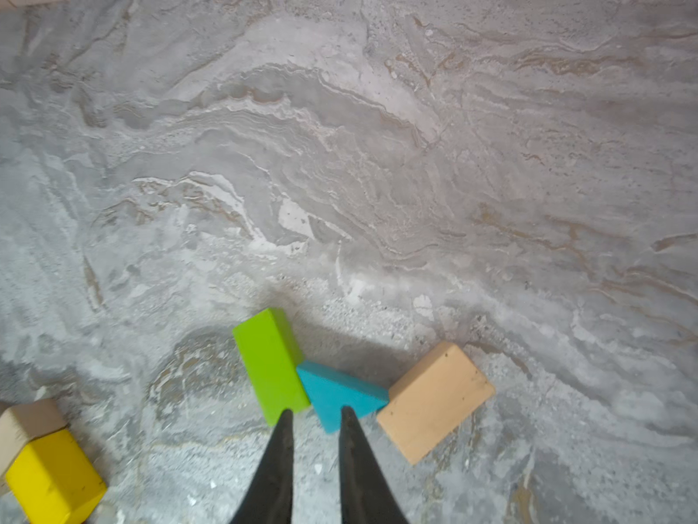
Euclidean distance the spot at pixel (175, 198) to the spot at pixel (25, 78) (m):
0.241
lens-to-spot at pixel (375, 305) distance (m):
0.207
true distance the spot at pixel (375, 305) to the spot at pixel (329, 406) (m):
0.068
